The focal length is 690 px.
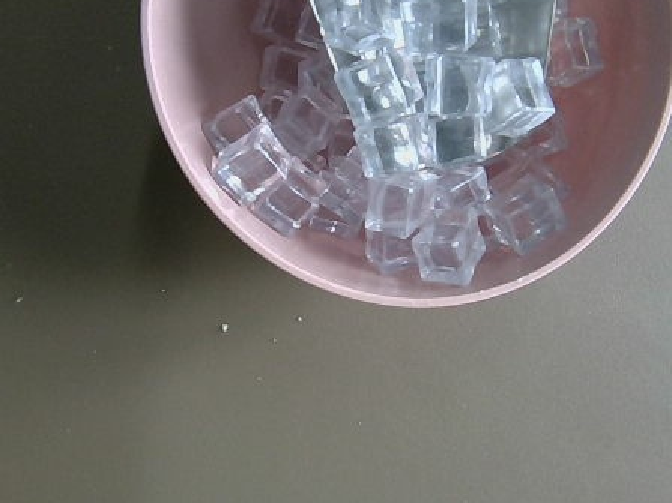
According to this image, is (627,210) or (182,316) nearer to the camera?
(182,316)

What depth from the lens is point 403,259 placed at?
291 mm

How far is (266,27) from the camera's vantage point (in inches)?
12.54

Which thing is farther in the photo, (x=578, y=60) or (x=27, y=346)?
(x=27, y=346)

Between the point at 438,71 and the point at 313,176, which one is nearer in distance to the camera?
the point at 438,71

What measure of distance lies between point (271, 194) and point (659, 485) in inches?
10.48

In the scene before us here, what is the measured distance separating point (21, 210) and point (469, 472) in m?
0.26

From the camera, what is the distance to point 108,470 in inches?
13.39

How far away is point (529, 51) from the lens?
0.27 meters

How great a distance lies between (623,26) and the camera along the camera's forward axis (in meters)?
0.29

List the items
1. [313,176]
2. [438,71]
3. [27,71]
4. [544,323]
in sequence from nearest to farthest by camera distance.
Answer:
[438,71] < [313,176] < [27,71] < [544,323]

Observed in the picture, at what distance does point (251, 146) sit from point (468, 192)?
0.09m

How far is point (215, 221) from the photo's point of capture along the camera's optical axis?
0.34 m

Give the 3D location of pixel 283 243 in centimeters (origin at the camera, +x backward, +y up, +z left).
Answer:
(-27.6, 0.3, 2.1)

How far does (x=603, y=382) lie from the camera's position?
36.7cm

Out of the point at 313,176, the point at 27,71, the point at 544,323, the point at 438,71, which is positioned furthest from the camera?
the point at 544,323

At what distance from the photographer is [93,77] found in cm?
33.6

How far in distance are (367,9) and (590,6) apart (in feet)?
0.36

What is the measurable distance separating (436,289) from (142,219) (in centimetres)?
15.4

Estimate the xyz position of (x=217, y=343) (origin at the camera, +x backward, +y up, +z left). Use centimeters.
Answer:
(-34.5, -4.6, 5.9)

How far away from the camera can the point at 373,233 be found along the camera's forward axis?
294 millimetres

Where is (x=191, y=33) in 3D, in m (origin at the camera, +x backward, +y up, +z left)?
(-0.281, 0.087, 0.057)
